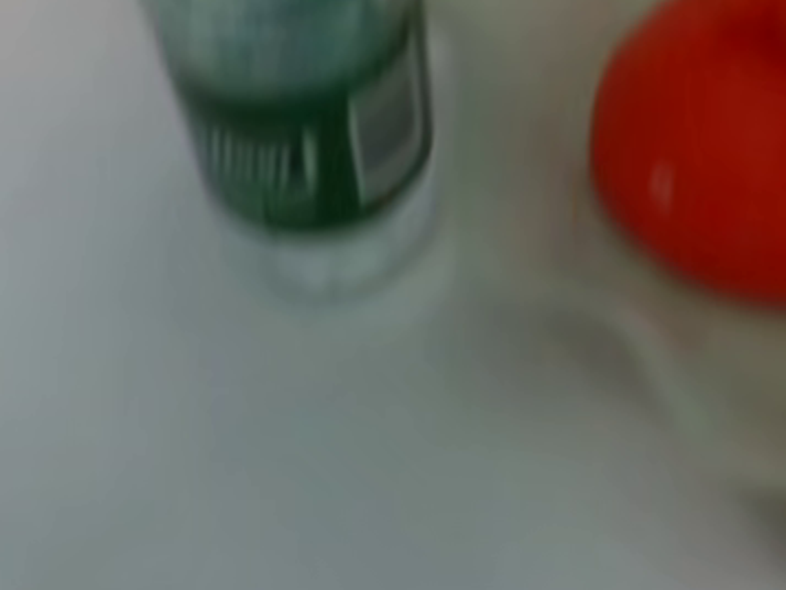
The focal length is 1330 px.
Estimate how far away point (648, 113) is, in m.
0.303
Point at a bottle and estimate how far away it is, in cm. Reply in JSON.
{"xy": [291, 36], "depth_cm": 26.4}
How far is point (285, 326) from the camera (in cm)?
34.3
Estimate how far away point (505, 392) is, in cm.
32.8
